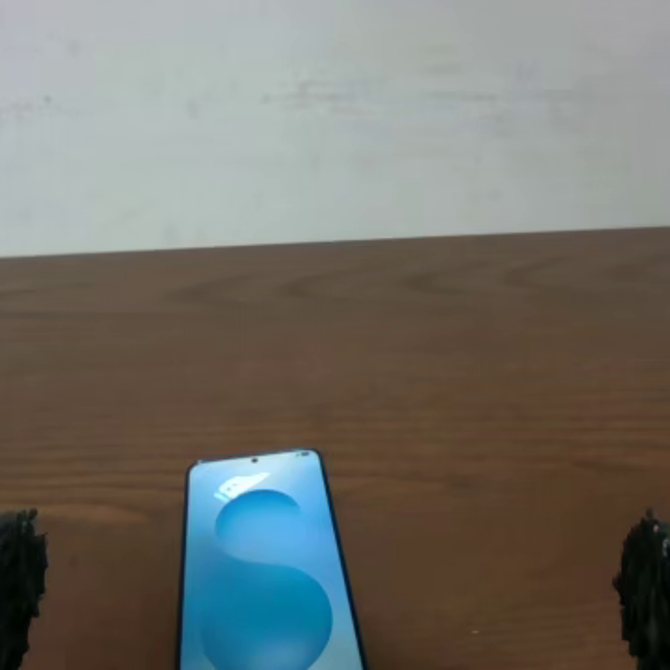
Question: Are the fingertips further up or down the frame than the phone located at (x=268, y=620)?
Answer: up

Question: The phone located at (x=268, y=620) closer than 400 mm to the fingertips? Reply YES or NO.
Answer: YES

